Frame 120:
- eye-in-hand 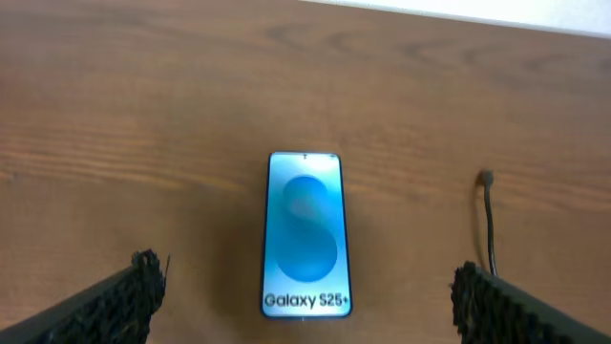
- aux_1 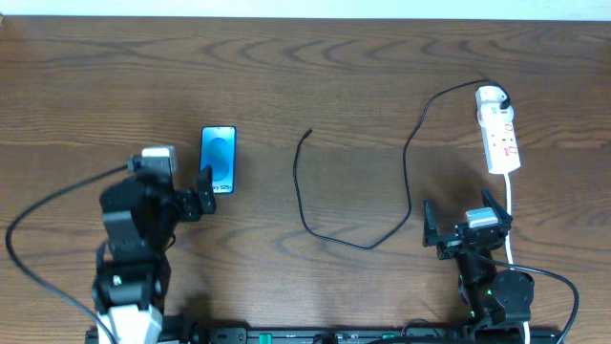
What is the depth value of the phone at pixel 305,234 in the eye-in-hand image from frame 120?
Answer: 27.8 centimetres
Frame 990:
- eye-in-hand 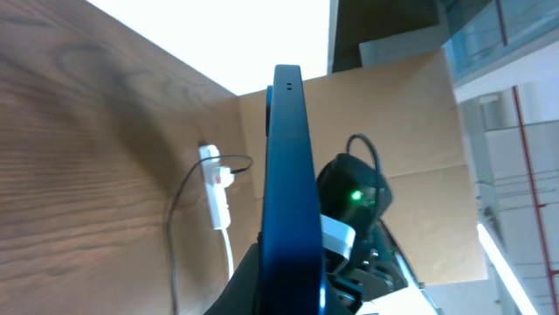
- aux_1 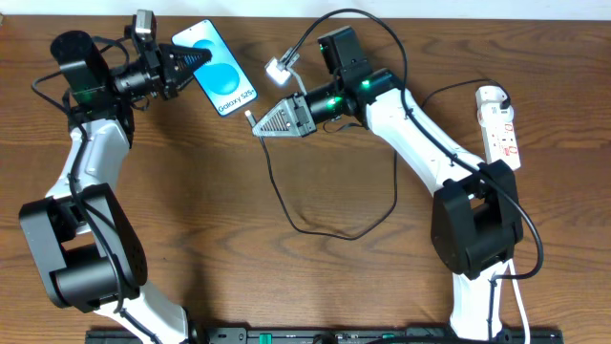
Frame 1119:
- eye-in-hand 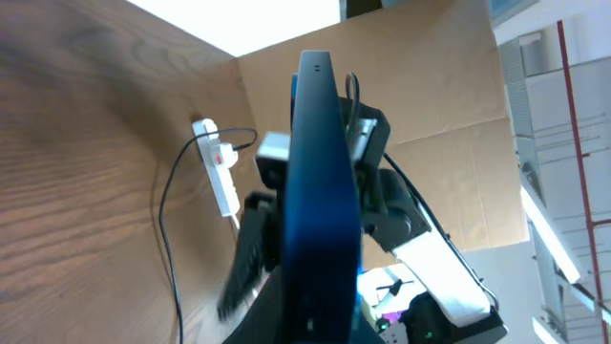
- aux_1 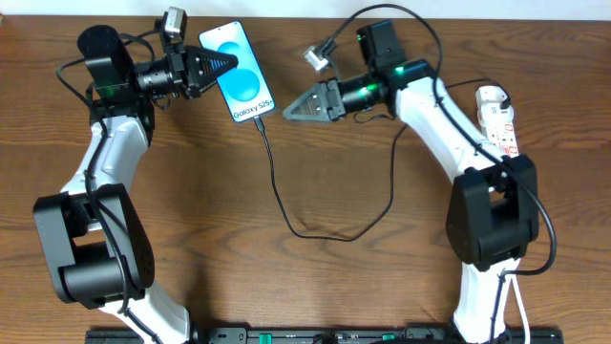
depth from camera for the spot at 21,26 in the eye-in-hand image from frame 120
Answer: 38.2 centimetres
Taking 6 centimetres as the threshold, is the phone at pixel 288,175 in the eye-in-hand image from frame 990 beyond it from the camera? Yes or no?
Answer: Yes
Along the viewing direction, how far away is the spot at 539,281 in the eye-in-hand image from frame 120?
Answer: 29.0 centimetres
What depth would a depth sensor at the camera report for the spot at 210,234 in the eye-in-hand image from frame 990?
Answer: 66.3 centimetres
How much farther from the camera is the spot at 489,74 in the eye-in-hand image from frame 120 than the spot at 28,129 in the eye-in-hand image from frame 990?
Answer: 15.9 centimetres
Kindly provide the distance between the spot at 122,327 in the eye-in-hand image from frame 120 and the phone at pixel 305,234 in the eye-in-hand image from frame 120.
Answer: 20.1 centimetres
